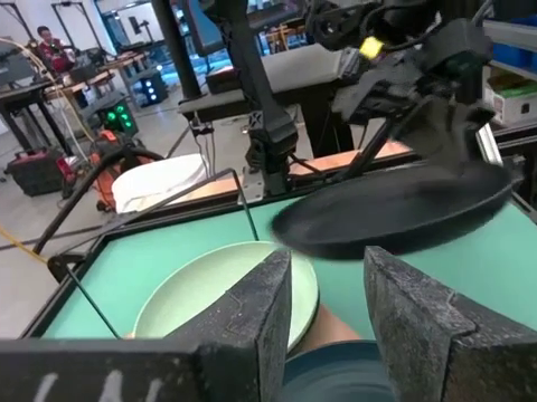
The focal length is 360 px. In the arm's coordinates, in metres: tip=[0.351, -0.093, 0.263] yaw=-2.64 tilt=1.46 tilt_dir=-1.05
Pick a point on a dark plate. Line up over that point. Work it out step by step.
Dark plate: at (439, 200)
Where the gripper would land: below the picture
Offset right in the picture ≈ 0.094 m
Offset up in the picture ≈ 0.192 m
Picture right, in the arm's axes = (cos(yaw), sin(yaw)) = (cos(-2.64), sin(-2.64)) = (-0.877, -0.481)
Picture up, in the arm's axes = (-sin(yaw), cos(yaw)) = (0.481, -0.877)
Move = offset right · picture right + offset up · picture up = 0.094 · (-0.877, -0.481) + 0.192 · (0.481, -0.877) = (0.010, -0.214) m
Goal = tip + move = (0.351, -0.093) + (0.010, -0.214) = (0.361, -0.307) m
Distance to move = √(0.010² + (-0.214)²) = 0.214 m
Already lined up (within 0.02 m)? 0.214 ≥ 0.02, so no
